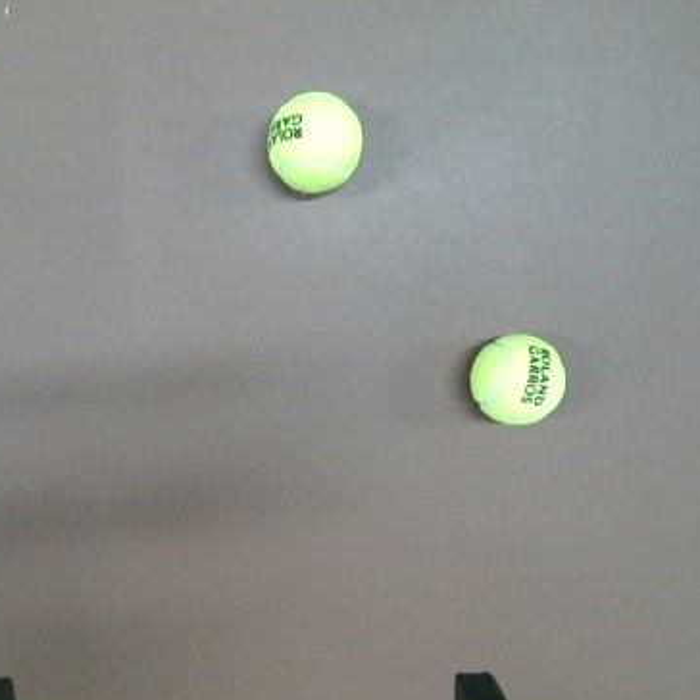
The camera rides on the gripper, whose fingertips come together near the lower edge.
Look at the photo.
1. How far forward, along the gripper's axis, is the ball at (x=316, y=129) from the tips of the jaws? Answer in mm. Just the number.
365
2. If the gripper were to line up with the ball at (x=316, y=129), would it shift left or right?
right
